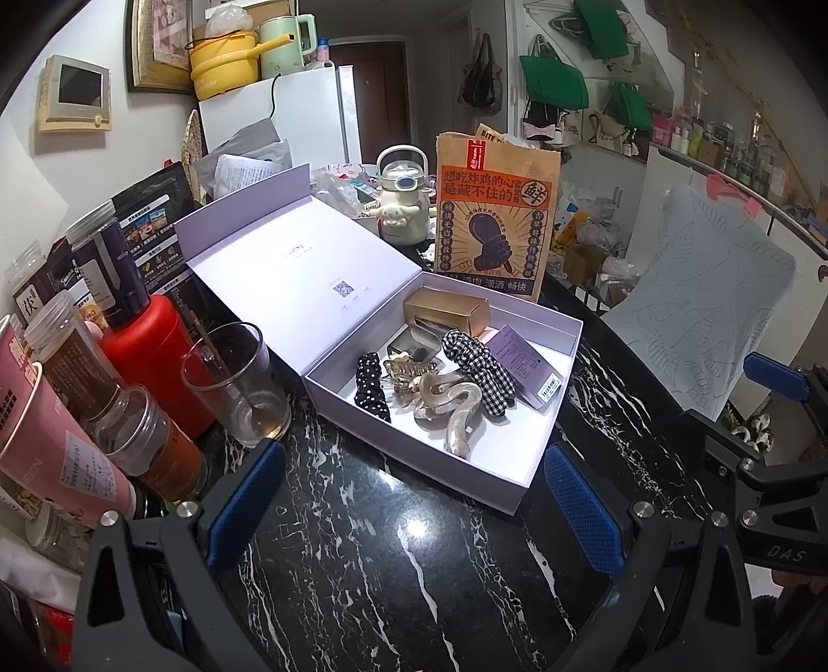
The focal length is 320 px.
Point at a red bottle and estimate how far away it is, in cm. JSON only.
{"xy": [148, 351], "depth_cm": 21.9}
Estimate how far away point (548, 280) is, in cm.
50.2
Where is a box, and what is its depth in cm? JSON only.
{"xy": [323, 288], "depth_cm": 34.7}
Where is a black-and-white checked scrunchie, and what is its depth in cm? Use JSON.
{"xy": [461, 348], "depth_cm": 30.3}
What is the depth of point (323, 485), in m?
0.267
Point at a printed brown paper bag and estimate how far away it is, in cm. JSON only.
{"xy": [496, 189], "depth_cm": 33.8}
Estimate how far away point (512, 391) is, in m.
0.309
